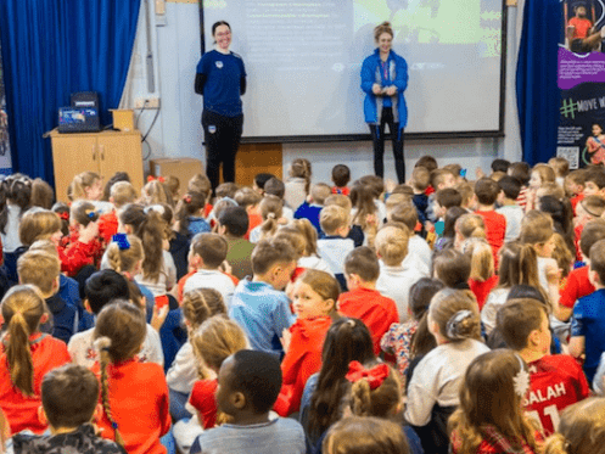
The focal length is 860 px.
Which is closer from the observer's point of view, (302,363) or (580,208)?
(302,363)

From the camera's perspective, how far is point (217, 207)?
463 cm

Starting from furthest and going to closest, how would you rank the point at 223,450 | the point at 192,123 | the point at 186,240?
1. the point at 192,123
2. the point at 186,240
3. the point at 223,450

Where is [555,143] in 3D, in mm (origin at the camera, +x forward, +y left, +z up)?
(9021, -2702, 897)

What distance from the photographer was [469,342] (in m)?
2.62

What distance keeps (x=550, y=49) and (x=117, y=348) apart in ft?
24.2

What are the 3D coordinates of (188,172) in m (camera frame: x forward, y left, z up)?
(7.85, 1.03, 0.50)

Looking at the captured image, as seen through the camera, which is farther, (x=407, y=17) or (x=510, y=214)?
(x=407, y=17)

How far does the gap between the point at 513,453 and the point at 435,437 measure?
54 centimetres

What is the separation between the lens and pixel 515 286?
3.16 meters

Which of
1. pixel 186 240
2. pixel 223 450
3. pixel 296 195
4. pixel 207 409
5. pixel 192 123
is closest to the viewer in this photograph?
pixel 223 450

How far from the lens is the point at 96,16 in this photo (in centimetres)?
788

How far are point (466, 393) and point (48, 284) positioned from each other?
1764 mm

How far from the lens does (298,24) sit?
817cm

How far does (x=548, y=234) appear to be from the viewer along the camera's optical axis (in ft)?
12.4

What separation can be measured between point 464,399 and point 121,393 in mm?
1007

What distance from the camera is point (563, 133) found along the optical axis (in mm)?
8709

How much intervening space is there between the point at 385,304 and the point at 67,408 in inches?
56.4

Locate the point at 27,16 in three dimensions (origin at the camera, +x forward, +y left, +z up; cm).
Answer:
(773, 241, 185)

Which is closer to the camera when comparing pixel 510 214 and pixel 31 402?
pixel 31 402

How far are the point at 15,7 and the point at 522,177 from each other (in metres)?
4.64

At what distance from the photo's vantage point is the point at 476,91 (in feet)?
28.6

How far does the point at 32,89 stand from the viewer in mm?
7860
